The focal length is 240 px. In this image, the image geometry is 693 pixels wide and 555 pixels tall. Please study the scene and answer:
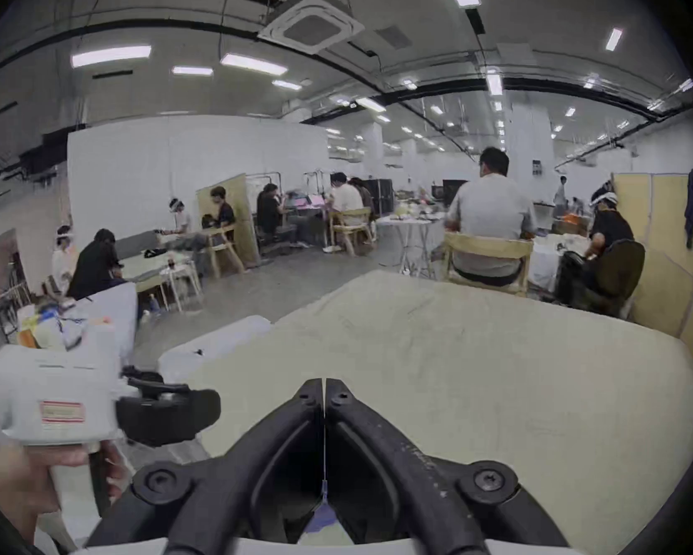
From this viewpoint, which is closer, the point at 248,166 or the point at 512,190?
the point at 512,190

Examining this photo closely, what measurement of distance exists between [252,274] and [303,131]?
15.118 ft

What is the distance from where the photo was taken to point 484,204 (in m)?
1.095

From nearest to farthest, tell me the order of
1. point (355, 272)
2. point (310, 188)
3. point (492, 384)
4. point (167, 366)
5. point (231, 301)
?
point (492, 384) < point (167, 366) < point (231, 301) < point (355, 272) < point (310, 188)

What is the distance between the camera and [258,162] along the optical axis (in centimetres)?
465.9

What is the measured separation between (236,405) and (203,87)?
5527mm

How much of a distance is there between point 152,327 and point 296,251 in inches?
105.06

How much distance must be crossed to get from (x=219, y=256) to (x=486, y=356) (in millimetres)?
3396

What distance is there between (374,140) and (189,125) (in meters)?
5.240

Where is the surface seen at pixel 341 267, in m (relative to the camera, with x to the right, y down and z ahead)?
(-0.065, -0.128, 3.012)

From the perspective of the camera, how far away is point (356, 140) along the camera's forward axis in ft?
22.408

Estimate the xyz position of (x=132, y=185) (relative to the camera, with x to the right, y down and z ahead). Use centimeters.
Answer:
(-380.5, -167.8, 282.5)

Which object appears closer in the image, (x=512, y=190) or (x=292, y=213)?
(x=512, y=190)

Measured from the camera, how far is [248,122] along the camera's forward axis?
4.351 m

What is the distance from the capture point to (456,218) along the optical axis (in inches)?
50.17

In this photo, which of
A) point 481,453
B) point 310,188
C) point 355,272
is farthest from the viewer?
point 310,188

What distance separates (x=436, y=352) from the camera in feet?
2.149

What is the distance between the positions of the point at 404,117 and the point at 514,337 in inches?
302.91

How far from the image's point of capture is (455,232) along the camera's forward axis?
4.325 ft

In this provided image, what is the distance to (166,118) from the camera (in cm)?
300.9

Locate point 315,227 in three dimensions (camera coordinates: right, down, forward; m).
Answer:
(-0.526, -0.864, 4.027)

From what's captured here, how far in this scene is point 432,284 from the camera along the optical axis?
1.128m

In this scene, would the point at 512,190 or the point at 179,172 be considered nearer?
the point at 512,190
